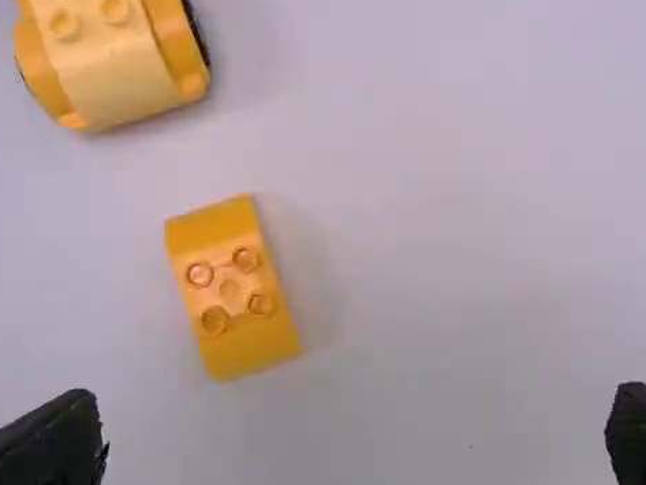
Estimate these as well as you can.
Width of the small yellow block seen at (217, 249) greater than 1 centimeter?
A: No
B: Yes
B
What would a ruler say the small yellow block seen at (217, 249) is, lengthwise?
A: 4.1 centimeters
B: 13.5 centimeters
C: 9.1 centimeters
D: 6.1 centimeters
D
